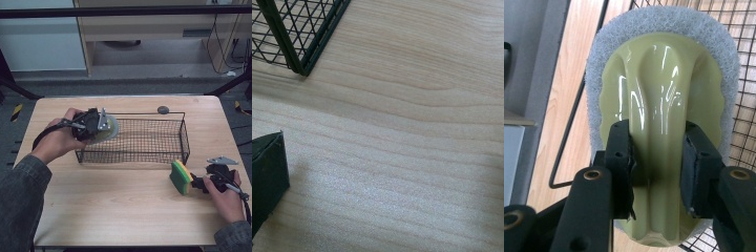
1. Find the depth of the spot at pixel 428,46.
a: 6.0 centimeters b: 13.0 centimeters
b: 13.0 centimeters
2. how far the spot at pixel 363,240 from the spot at pixel 252,70
a: 20.5 centimeters b: 5.2 centimeters c: 10.3 centimeters
c: 10.3 centimeters
3. Please identify which of the spot at pixel 363,240 and the spot at pixel 493,100 is nearest the camera.
a: the spot at pixel 363,240 b: the spot at pixel 493,100
a: the spot at pixel 363,240
4. Find the depth of the spot at pixel 351,22.
a: 30.4 centimeters b: 13.9 centimeters
b: 13.9 centimeters
5. Checking: how far is the spot at pixel 493,100 from the spot at pixel 465,113?
a: 12.5 centimeters b: 3.3 centimeters c: 6.5 centimeters d: 1.7 centimeters
d: 1.7 centimeters
